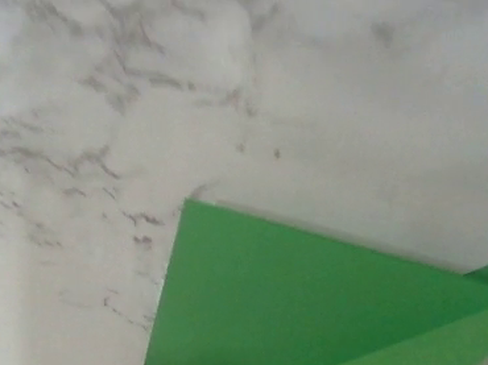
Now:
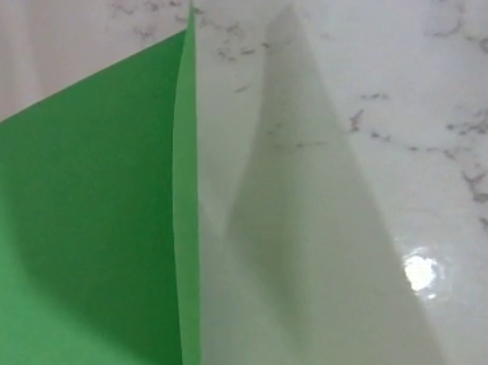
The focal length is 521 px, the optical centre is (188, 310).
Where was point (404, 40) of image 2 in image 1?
[126, 270]
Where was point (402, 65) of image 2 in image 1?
[126, 281]
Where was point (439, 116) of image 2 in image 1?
[141, 310]
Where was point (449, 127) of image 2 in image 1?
[144, 316]
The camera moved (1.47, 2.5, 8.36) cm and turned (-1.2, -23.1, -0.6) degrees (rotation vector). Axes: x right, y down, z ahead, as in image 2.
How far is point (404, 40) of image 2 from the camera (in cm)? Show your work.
In image 1: (126, 270)
Lens distortion: small
Without the rotation = (126, 270) rotated by (1.2, 23.1, 0.6) degrees = (341, 258)
Shift in y = 258 − 40 = 218 px
Pixels from centre = 258 − 310 = -52 px
Depth = (focal length × move down − pixels from centre × move ahead) ÷ shift = (521 × 2.5 − (-52) × 8.36) ÷ 218 = (1302.5 − (-434.72)) ÷ 218 = 1737.22 ÷ 218 = 8.0 cm
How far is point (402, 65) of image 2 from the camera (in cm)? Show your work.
In image 1: (126, 281)
Lens distortion: small
Without the rotation = (126, 281) rotated by (1.2, 23.1, 0.6) degrees = (341, 269)
Shift in y = 269 − 65 = 204 px
Pixels from centre = 269 − 310 = -41 px
Depth = (focal length × move down − pixels from centre × move ahead) ÷ shift = (521 × 2.5 − (-41) × 8.36) ÷ 204 = (1302.5 − (-342.76)) ÷ 204 = 1645.26 ÷ 204 = 8.1 cm
